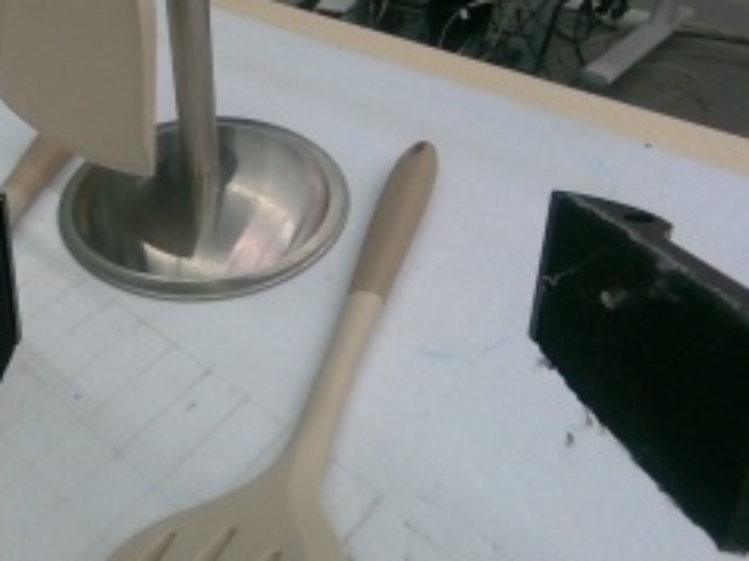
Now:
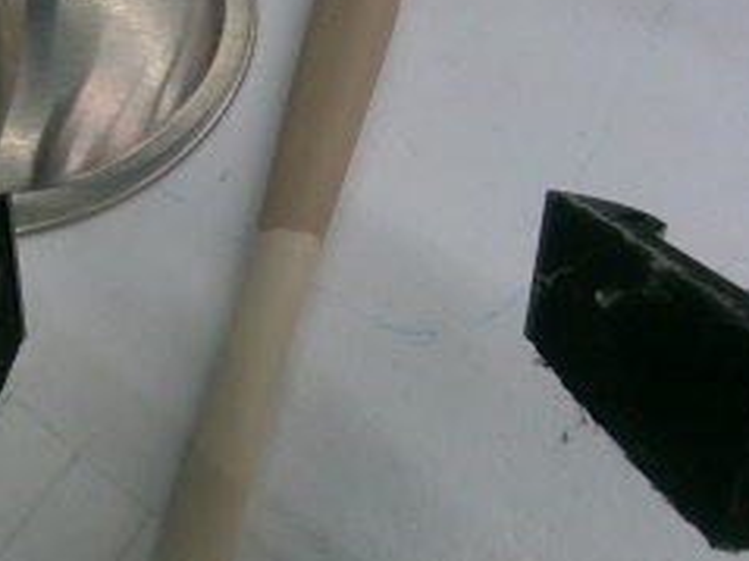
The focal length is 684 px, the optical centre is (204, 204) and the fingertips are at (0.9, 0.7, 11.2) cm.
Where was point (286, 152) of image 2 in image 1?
[364, 258]
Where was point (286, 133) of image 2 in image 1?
[364, 251]
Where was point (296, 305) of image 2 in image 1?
[368, 333]
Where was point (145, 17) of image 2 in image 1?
[284, 199]
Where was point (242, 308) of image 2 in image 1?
[338, 331]
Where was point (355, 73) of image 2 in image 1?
[403, 222]
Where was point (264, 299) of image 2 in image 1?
[350, 325]
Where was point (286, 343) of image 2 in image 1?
[362, 348]
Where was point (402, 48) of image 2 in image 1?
[436, 218]
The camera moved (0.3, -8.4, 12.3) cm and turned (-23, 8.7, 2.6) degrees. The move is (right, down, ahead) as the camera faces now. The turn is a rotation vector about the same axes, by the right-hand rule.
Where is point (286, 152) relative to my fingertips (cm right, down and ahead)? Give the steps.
In image 1: (364, 258)
Lens distortion: small
Corrected for the turn = (364, 258) rotated by (23, -8.7, -2.6) degrees = (257, -28)
Disparity in y = -28 - 152 = -180 px
Pixels from centre = -28 - 204 = -232 px
Depth = (focal length · move down - pixels from centre · move ahead) / disparity = (684 · (-8.4) - (-232) · 12.3) / (-180) = (-5745.6 - (-2853.6)) / (-180) = -2892 / (-180) = 16.1 cm
Right of the camera = (x - centre x) · depth / focal length = (286 - 204) · 16.1 / 684 = 1.9 cm
Down from the camera = (y - centre y) · depth / focal length = (152 - 204) · 16.1 / 684 = -1.2 cm
From the fingertips = (right, down, depth) - fingertips = (1.9, -1.2, 16.1) - (0.9, 0.7, 11.2) = (1.0, -1.9, 4.9) cm
Between the fingers? no
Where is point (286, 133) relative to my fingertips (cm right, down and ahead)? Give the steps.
In image 1: (364, 251)
Lens distortion: small
Corrected for the turn = (364, 251) rotated by (23, -8.7, -2.6) degrees = (258, -36)
Disparity in y = -36 - 133 = -169 px
Pixels from centre = -36 - 204 = -240 px
Depth = (focal length · move down - pixels from centre · move ahead) / disparity = (684 · (-8.4) - (-240) · 12.3) / (-169) = (-5745.6 - (-2952)) / (-169) = -2793.6 / (-169) = 16.5 cm
Right of the camera = (x - centre x) · depth / focal length = (286 - 204) · 16.5 / 684 = 2.0 cm
Down from the camera = (y - centre y) · depth / focal length = (133 - 204) · 16.5 / 684 = -1.7 cm
From the fingertips = (right, down, depth) - fingertips = (2.0, -1.7, 16.5) - (0.9, 0.7, 11.2) = (1.1, -2.4, 5.3) cm
Between the fingers? no
